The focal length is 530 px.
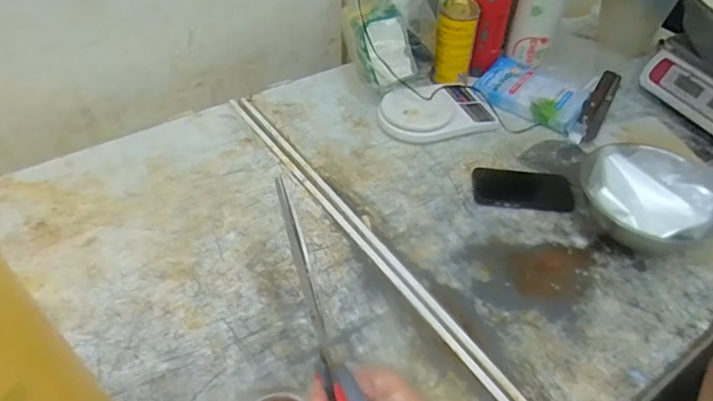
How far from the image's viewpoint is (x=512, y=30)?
1.016m

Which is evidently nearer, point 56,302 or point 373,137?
point 56,302

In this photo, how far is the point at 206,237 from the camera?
72.9 centimetres

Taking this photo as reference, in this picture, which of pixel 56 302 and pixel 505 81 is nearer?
pixel 56 302

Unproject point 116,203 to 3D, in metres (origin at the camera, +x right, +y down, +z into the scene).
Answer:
(-0.345, 0.005, 0.777)

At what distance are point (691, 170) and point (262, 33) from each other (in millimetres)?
791

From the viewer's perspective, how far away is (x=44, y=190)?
797 millimetres

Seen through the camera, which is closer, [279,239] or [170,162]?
[279,239]

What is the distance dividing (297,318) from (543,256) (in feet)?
1.158

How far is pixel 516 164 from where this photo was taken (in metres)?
0.865

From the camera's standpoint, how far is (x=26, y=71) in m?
0.847

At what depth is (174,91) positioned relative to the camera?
1022 mm

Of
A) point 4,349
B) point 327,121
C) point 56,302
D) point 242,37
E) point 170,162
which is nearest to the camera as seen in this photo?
point 4,349

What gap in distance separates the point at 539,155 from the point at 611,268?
25.2 centimetres

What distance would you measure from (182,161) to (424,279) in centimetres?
43.0

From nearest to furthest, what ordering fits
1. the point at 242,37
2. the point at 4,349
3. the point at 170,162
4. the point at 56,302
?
the point at 4,349 < the point at 56,302 < the point at 170,162 < the point at 242,37

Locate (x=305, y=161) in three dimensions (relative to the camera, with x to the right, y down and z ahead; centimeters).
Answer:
(-8.1, -6.2, 85.1)

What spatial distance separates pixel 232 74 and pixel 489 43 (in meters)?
0.504

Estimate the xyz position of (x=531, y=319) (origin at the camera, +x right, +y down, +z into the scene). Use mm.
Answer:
(221, 151, 645)

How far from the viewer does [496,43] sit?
1016 mm

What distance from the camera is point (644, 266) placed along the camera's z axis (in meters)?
0.711

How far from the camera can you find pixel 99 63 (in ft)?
3.009

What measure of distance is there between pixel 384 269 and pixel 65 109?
0.619 m
